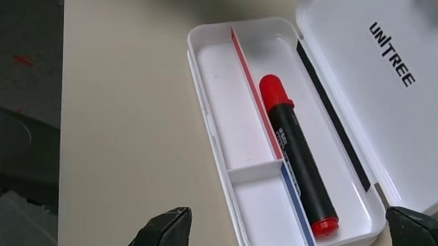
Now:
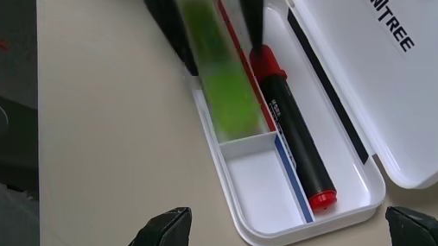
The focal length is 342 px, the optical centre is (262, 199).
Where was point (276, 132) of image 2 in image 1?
[282, 160]
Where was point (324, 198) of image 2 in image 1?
[326, 224]
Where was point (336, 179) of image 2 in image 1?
[338, 206]
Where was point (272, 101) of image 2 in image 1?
[279, 129]
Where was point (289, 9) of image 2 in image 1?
[298, 41]
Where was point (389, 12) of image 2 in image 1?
[391, 49]
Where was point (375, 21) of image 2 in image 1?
[378, 56]
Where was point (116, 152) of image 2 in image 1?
[130, 175]
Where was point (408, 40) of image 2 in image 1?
[409, 76]
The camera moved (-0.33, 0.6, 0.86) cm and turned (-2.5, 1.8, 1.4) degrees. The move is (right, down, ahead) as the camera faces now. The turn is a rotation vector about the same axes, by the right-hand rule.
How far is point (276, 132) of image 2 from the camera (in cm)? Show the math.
Same point in image 1: (282, 160)
Lens distortion: small
Corrected for the turn = (282, 160) rotated by (2.5, -1.8, -1.4) degrees = (270, 145)
Disparity in y = 145 - 132 = 13 px
Pixels from centre = 145 - 199 = -54 px
Depth = (focal length * move down - pixels from centre * move ahead) / disparity = (342 * 0.6 - (-54) * 0.86) / 13 = (205.2 - (-46.44)) / 13 = 251.64 / 13 = 19.4 cm
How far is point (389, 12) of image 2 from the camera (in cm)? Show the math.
Same point in image 1: (391, 49)
Lens distortion: small
Corrected for the turn = (391, 49) rotated by (2.5, -1.8, -1.4) degrees = (377, 30)
Disparity in y = 30 - 12 = 18 px
Pixels from centre = 30 - 199 = -169 px
Depth = (focal length * move down - pixels from centre * move ahead) / disparity = (342 * 0.6 - (-169) * 0.86) / 18 = (205.2 - (-145.34)) / 18 = 350.54 / 18 = 19.5 cm
